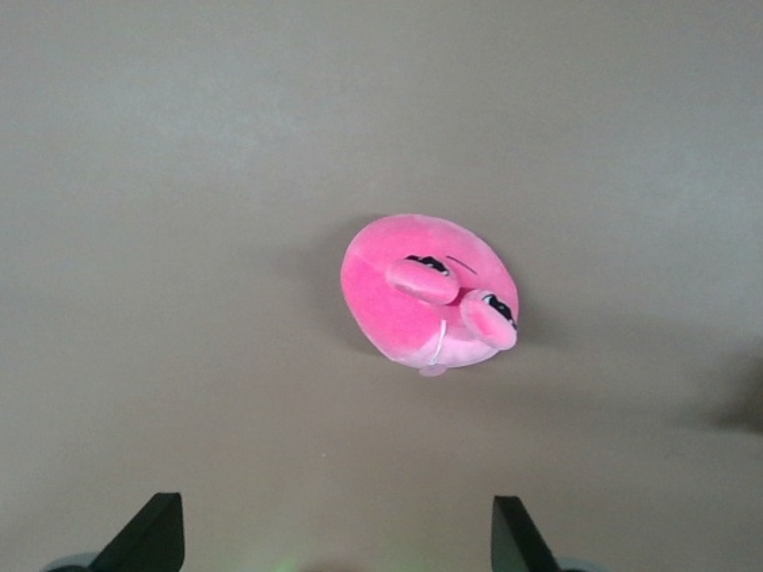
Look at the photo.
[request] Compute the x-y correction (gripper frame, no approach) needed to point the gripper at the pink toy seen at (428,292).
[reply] right: 57 millimeters, up: 70 millimeters
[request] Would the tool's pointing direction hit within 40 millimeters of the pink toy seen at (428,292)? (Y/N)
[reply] N
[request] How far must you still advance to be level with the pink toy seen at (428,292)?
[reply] 272 millimeters
